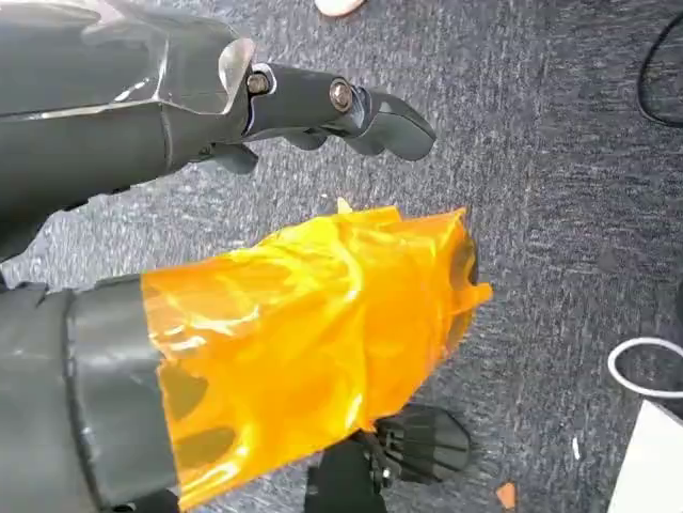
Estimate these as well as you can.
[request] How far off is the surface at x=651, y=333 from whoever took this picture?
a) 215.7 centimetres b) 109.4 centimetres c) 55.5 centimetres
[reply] c)
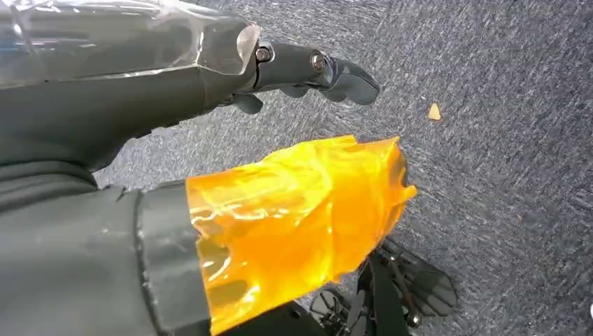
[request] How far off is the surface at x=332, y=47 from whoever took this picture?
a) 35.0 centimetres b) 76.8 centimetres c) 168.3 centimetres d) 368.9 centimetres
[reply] b)
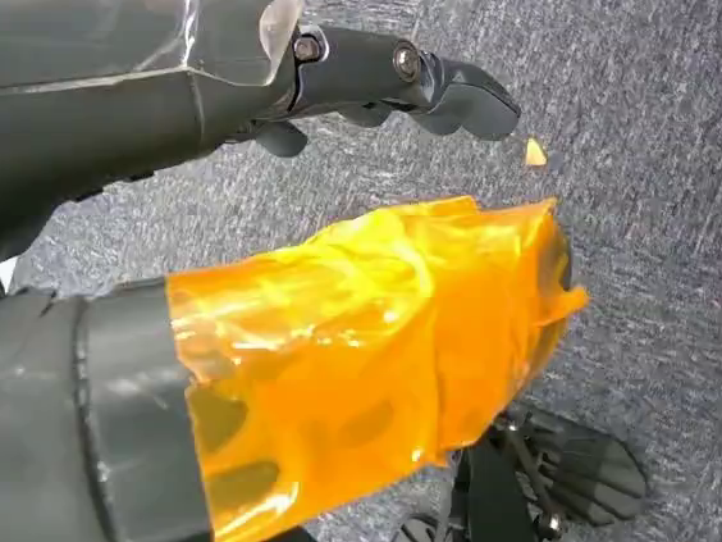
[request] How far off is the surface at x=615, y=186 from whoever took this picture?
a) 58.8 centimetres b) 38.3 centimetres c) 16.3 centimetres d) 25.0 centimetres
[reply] a)
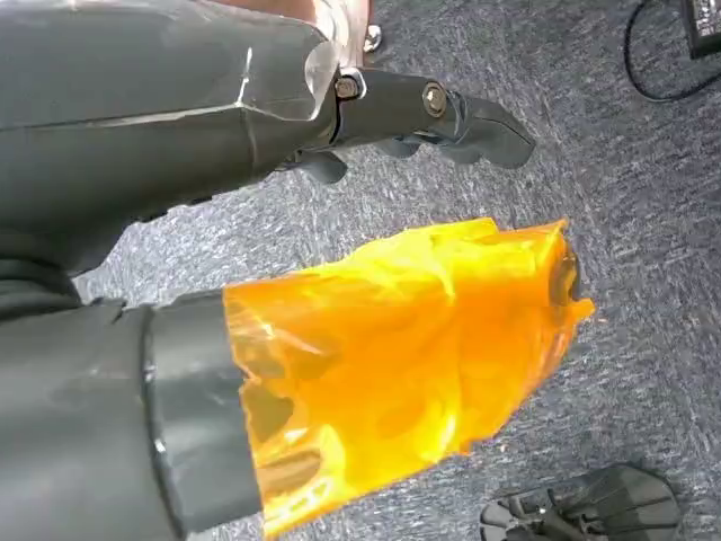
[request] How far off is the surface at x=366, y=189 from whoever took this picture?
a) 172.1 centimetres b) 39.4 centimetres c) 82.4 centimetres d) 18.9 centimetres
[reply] c)
